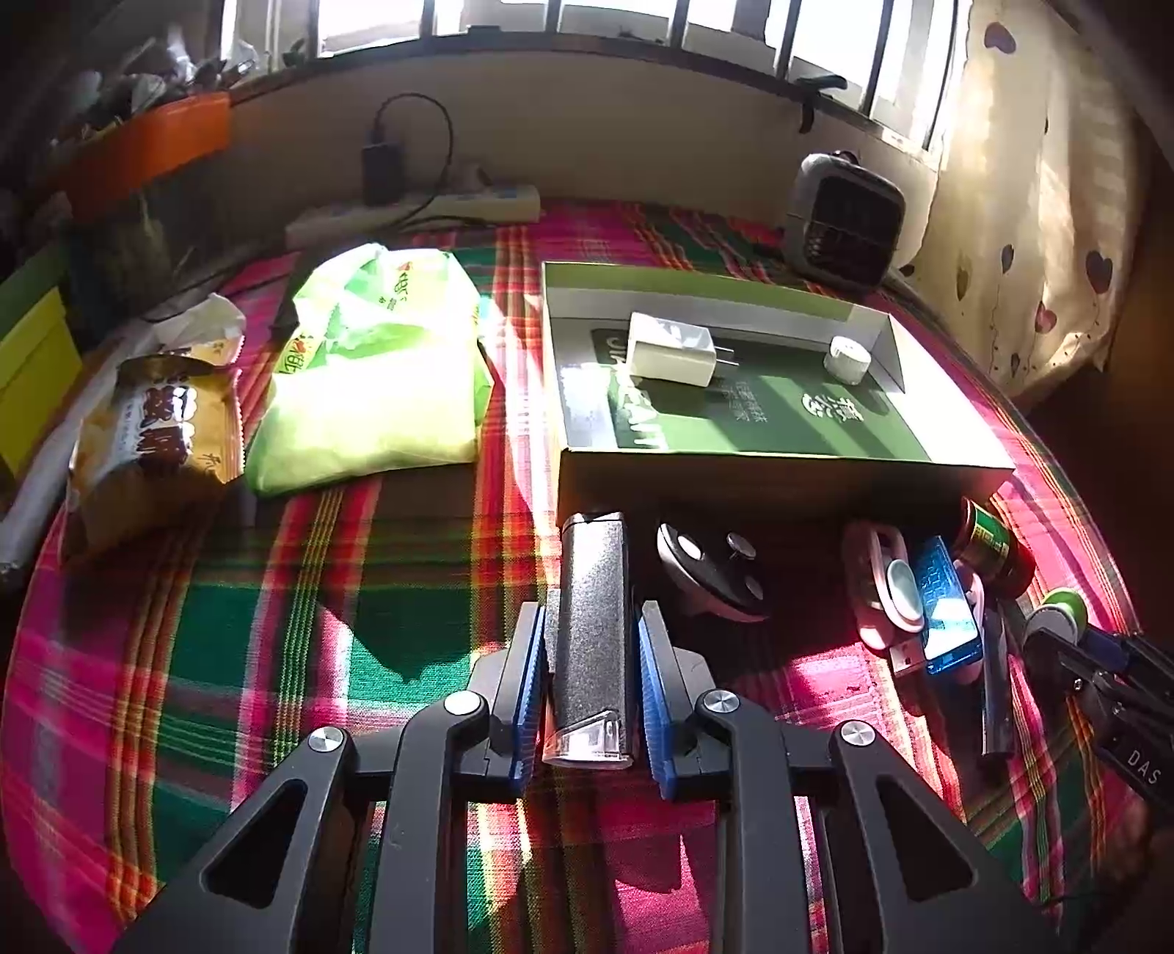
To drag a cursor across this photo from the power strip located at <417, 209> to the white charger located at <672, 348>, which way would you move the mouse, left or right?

Right

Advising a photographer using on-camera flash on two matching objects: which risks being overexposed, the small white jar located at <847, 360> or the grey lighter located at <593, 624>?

The grey lighter

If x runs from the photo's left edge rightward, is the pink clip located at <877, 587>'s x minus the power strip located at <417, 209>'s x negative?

No

